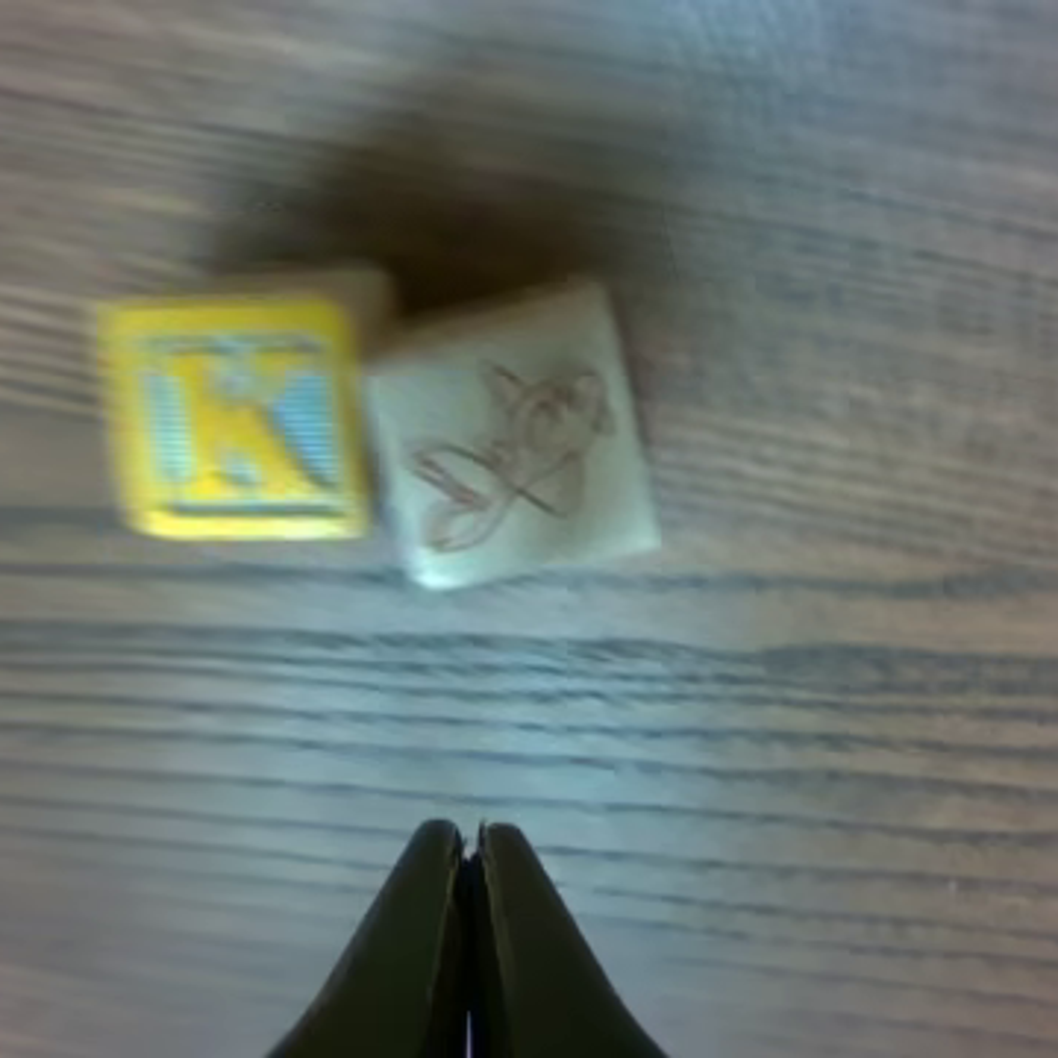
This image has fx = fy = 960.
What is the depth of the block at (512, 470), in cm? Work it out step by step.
True size ≈ 3.1 cm
Edge pixels: (481, 314), (532, 567)
Size in the image = √((532 - 481)² + (567 - 314)²) = 258 px
Depth = focal length · true size / size in the image = 960 · 3.1 / 258 = 11.5 cm
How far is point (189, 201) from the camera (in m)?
0.136
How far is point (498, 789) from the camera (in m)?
0.168
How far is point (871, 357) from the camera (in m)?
0.134
